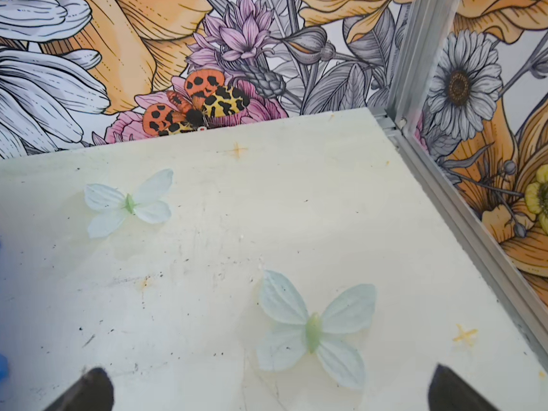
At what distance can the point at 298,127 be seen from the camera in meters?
0.441

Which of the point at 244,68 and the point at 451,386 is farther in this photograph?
the point at 244,68

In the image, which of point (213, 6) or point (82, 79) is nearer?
point (213, 6)

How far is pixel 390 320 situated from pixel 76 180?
1.229 feet

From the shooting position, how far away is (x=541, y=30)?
290 millimetres

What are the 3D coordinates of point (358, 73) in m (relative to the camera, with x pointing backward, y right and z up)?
(-0.458, 0.119, 0.175)

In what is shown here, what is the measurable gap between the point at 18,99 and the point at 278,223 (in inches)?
13.74

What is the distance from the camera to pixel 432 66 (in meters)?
0.433

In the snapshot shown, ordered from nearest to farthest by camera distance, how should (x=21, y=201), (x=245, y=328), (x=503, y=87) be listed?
(x=245, y=328), (x=503, y=87), (x=21, y=201)

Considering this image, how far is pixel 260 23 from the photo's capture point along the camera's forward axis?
0.383 m

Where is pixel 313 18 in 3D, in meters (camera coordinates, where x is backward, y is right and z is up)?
(-0.393, 0.048, 0.215)

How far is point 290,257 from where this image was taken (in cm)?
31.4

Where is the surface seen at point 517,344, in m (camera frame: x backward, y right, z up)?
(-0.261, 0.193, -0.103)

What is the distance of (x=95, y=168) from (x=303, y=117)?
0.280m

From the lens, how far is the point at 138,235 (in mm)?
334

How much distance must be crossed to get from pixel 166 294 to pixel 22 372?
4.62 inches

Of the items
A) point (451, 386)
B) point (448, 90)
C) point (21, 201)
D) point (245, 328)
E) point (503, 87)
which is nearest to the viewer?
point (451, 386)

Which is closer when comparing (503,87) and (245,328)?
(245,328)

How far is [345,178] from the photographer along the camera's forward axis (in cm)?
38.0

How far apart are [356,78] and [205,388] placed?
408 millimetres

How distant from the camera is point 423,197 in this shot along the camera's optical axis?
1.180 ft

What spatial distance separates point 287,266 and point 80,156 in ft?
1.002

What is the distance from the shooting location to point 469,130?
392 mm
